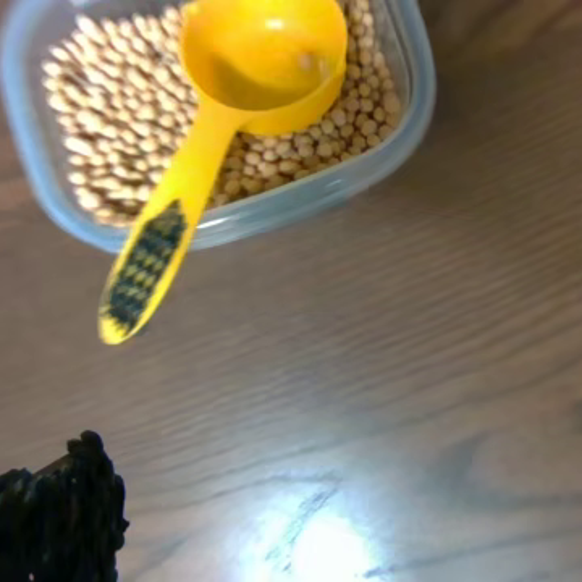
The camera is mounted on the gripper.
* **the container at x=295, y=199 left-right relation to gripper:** Left
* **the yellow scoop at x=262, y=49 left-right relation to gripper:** Left
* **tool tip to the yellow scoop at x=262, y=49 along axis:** 16.8 centimetres
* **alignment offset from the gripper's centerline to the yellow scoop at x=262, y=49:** Left by 4.3 centimetres; up by 7.1 centimetres
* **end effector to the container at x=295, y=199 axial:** 12.2 centimetres
